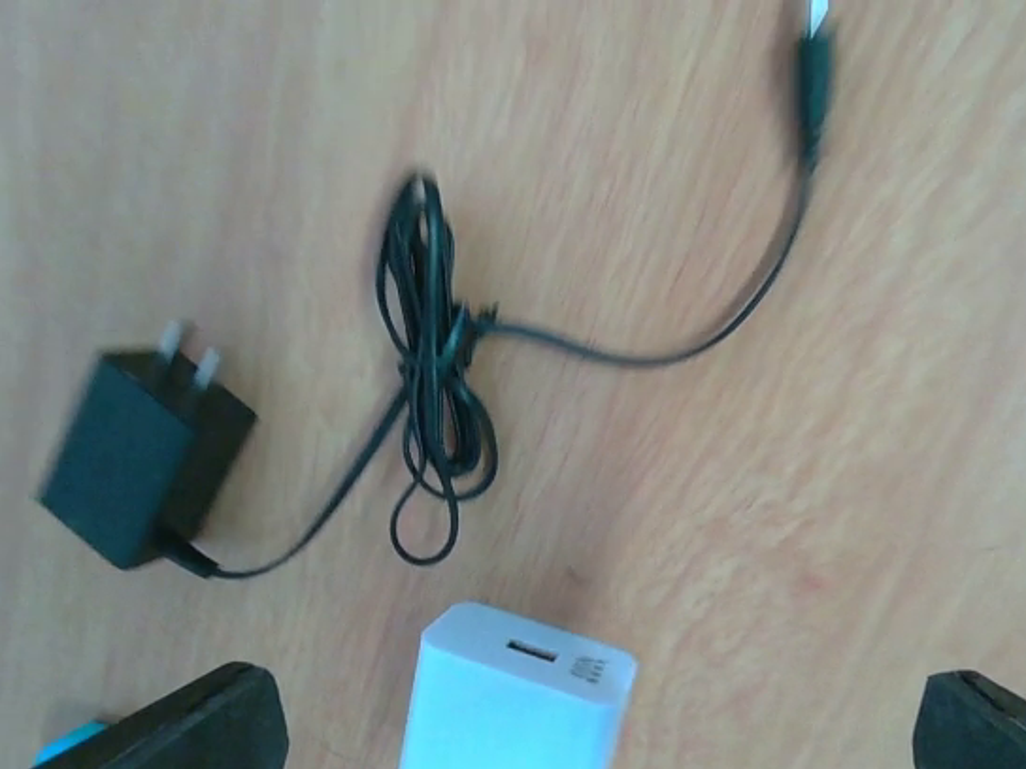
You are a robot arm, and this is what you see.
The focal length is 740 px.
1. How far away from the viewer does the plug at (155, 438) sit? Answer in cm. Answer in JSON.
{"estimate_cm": 18.4}
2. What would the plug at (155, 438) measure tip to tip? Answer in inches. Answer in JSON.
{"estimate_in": 2.2}
